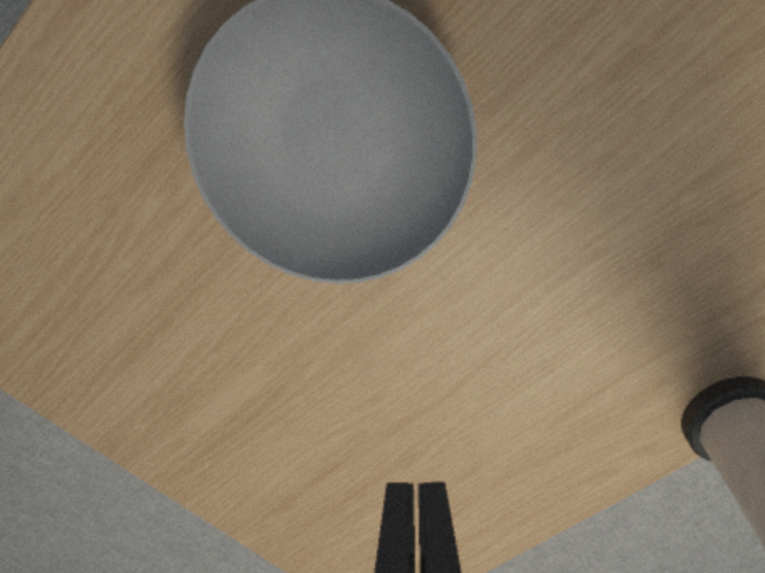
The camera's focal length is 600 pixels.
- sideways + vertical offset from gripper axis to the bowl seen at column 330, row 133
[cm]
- 5.6 centimetres left and 1.8 centimetres up, then it's aligned.
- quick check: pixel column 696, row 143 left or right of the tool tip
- Right!
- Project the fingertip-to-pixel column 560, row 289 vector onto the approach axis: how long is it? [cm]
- 34.8 centimetres ahead.
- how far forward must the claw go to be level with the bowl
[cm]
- 34.0 centimetres or so.
